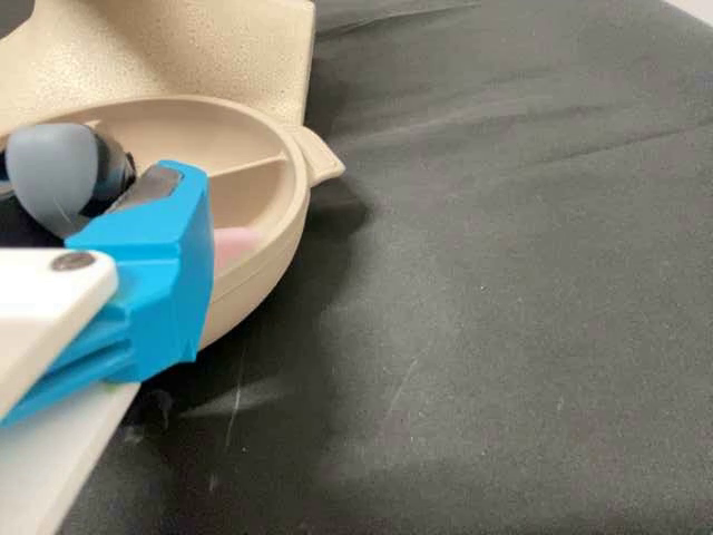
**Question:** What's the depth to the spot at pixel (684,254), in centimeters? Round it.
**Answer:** About 21 cm

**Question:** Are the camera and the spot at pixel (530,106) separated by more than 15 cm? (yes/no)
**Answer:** Yes

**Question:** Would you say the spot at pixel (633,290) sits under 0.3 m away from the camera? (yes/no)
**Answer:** Yes

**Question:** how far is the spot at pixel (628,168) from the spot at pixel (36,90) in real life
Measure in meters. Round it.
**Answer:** About 0.32 m

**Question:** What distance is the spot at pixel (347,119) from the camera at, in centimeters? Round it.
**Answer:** About 33 cm

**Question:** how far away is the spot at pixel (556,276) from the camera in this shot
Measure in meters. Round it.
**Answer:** About 0.21 m

